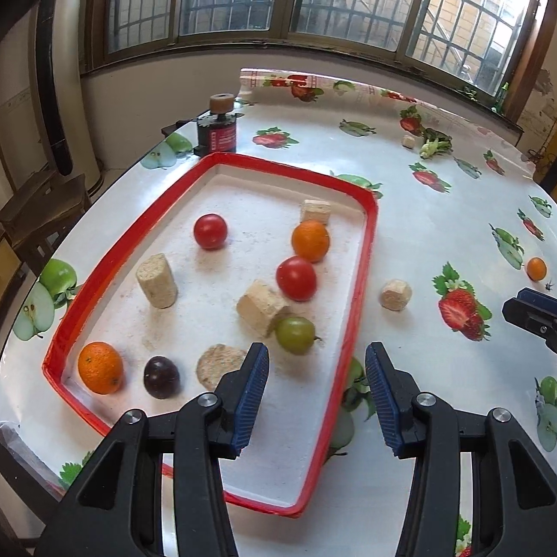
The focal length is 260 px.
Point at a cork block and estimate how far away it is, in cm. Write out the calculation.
Position in the image: (396, 294)
Edges: (391, 310), (400, 280)
Size in the image = √((400 − 391)² + (310 − 280)²) = 31 px
Physical size ≈ 2.7 cm
Distance from the camera = focal length × physical size ÷ size in the image = 260 × 2.7 ÷ 31 = 22.6 cm
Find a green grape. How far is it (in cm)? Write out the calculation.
Position in the image: (294, 334)
Edges: (277, 321), (312, 346)
Size in the image = √((312 − 277)² + (346 − 321)²) = 43 px
Physical size ≈ 2.8 cm
Distance from the camera = focal length × physical size ÷ size in the image = 260 × 2.8 ÷ 43 = 16.9 cm
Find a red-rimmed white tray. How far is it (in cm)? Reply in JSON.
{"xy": [363, 274], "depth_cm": 20.8}
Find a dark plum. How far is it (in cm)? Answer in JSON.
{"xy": [162, 377], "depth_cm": 13.5}
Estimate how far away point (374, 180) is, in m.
0.35
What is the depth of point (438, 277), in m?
0.26
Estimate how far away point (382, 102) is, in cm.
50.7
